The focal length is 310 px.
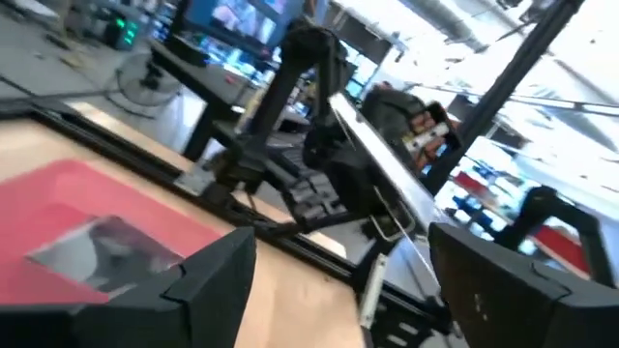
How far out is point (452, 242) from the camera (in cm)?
9.2

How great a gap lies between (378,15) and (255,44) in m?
3.972

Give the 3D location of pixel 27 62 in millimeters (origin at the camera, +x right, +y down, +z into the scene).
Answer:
(-2380, -964, 2594)

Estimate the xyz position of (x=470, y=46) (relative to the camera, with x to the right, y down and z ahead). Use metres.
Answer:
(2.273, -1.881, 4.466)

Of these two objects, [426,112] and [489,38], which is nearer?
[426,112]

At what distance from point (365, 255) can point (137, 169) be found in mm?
503

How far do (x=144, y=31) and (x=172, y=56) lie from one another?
4.014 metres

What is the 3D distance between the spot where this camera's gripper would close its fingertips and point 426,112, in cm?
24.4

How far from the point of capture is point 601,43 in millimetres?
3542

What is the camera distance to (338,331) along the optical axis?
21.56 inches

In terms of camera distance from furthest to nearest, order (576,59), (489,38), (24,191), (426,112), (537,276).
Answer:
1. (489,38)
2. (576,59)
3. (24,191)
4. (426,112)
5. (537,276)

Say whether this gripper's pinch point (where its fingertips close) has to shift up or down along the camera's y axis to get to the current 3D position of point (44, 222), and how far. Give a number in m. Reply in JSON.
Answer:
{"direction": "down", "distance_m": 0.038}

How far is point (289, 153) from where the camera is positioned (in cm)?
99.8

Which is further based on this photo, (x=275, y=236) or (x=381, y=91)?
(x=275, y=236)

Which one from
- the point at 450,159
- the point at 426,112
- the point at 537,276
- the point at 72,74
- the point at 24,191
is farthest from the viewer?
the point at 72,74

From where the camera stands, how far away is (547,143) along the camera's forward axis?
441.9 centimetres

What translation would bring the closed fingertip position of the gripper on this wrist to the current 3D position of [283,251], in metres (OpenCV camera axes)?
(-0.071, 0.140, 0.563)

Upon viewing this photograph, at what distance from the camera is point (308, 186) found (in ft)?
1.091

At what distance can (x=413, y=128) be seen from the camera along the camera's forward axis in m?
0.313

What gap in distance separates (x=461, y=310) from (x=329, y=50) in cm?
47.0

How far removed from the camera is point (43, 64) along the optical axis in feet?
8.873

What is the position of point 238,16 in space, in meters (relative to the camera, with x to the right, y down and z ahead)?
(-0.286, -0.621, 1.203)

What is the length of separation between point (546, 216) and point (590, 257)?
0.098 metres

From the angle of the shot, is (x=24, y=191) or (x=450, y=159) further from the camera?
(x=450, y=159)

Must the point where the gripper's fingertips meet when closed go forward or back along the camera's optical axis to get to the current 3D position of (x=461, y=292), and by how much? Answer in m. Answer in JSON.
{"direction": "back", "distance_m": 0.021}

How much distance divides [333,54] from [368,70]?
472.6cm

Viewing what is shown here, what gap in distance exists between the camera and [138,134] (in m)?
0.741
